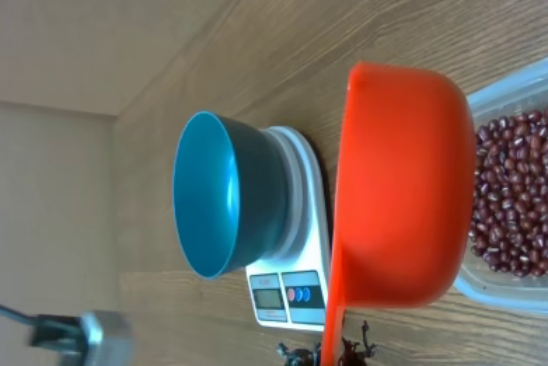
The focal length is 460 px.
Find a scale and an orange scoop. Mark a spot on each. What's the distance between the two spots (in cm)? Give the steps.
Scale: pixel (288, 275), depth ≈ 48.2 cm
Orange scoop: pixel (408, 138), depth ≈ 8.9 cm
Offset in the image plane ≈ 10.8 cm
Depth offset = 48.2 − 8.9 = 39.3 cm
Straight-line distance = √(offset in the image plane² + depth offset²) = √(10.8² + 39.3²) = 40.8 cm
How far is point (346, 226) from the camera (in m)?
0.087
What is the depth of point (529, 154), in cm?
25.0
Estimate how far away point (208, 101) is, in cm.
68.4
